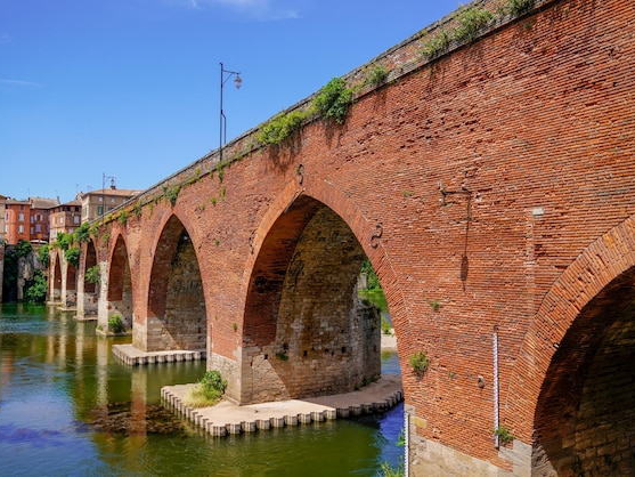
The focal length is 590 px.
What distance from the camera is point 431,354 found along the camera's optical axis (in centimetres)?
797

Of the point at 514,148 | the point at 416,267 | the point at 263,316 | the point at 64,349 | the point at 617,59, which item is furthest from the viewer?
the point at 64,349

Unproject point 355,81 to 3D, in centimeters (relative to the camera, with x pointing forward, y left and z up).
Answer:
(984, -63, 262)

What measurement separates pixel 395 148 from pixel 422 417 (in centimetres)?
384

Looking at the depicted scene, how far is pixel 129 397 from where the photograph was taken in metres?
16.0

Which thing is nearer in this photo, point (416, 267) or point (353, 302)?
point (416, 267)

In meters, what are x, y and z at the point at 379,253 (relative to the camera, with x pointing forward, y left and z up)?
(8.95, -0.94, -0.23)

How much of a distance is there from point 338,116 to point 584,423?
19.6 feet

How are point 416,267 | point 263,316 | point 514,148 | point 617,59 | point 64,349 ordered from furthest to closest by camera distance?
point 64,349 → point 263,316 → point 416,267 → point 514,148 → point 617,59

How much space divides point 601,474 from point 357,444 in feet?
17.9

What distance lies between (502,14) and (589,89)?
5.34 feet

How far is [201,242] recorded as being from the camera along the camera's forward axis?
656 inches

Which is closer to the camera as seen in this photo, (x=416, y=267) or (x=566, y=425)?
(x=566, y=425)

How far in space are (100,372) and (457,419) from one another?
49.5ft

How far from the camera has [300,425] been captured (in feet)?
42.0

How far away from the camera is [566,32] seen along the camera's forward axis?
6.22 metres

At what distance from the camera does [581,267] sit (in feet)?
19.4

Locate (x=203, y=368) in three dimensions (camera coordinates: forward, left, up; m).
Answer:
(20.22, 3.92, -4.45)

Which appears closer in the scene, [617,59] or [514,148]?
[617,59]

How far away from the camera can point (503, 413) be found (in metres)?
6.81

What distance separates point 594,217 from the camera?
5.84 meters

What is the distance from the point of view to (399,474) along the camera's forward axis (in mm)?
8688

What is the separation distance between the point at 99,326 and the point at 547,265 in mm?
27261
